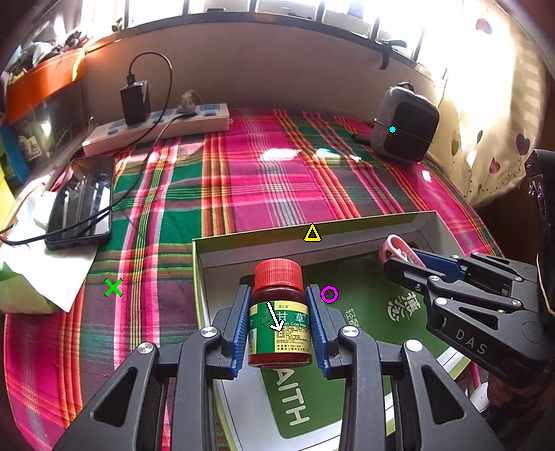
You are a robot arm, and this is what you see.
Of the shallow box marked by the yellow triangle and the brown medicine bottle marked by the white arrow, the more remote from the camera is the shallow box.
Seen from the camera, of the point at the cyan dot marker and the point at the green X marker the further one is the point at the cyan dot marker.
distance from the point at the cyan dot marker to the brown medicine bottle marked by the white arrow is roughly 33.8cm
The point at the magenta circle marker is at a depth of 15.1cm.
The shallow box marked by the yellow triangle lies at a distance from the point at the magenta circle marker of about 4.8cm.
